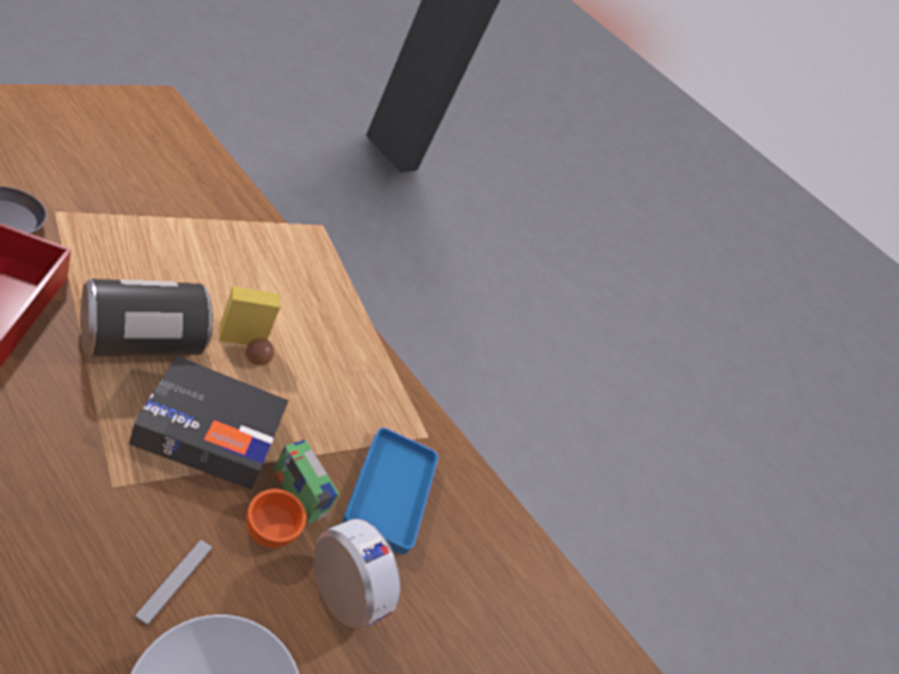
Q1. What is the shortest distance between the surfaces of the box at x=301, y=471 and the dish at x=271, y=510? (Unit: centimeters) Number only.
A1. 0.5

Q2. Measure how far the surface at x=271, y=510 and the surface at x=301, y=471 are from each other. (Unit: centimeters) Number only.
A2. 4.6

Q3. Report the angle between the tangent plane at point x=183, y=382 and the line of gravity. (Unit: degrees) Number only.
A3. 90

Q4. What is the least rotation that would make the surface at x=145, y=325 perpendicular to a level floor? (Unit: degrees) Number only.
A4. 37

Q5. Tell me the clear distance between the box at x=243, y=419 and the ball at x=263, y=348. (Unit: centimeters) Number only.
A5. 4.8

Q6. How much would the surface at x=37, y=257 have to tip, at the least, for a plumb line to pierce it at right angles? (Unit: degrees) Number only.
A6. 89

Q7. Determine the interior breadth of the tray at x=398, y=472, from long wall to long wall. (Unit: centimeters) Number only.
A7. 6.8

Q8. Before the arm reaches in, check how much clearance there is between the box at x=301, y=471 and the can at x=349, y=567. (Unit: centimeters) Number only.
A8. 3.0

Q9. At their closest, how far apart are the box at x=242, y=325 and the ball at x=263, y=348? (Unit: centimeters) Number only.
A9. 0.6

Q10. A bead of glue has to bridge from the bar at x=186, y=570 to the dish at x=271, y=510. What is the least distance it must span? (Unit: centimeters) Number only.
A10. 3.3

